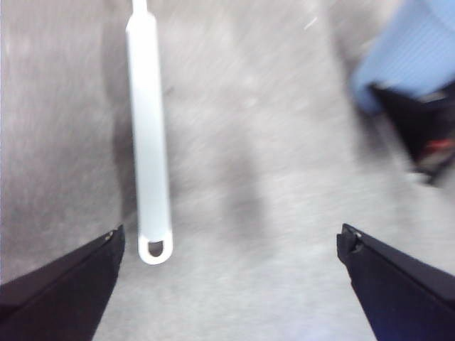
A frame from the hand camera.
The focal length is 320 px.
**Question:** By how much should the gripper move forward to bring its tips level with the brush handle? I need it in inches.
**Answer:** 4 in

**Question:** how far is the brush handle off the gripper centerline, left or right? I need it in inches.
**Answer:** left by 2 in

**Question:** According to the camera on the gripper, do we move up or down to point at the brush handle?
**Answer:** up

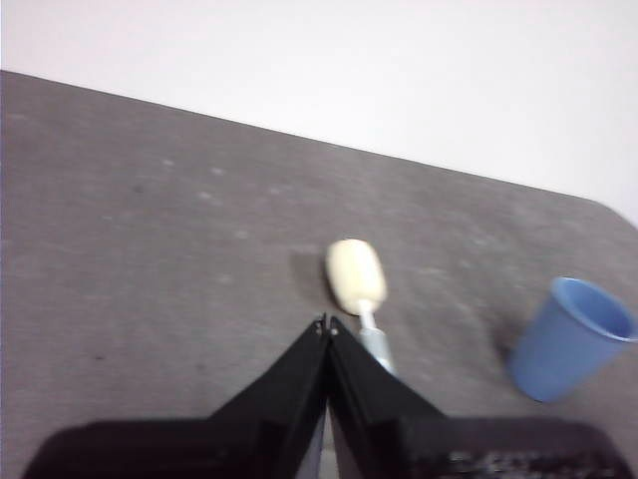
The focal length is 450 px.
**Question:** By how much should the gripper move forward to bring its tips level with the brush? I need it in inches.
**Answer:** 11 in

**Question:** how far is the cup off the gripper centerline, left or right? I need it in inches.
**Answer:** right by 9 in

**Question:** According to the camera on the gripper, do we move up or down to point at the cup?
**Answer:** down

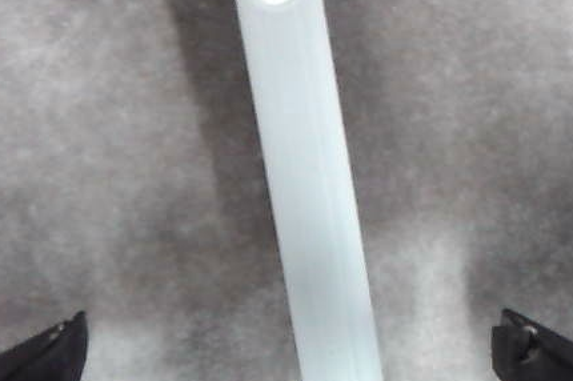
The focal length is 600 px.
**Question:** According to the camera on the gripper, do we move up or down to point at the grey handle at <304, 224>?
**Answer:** up

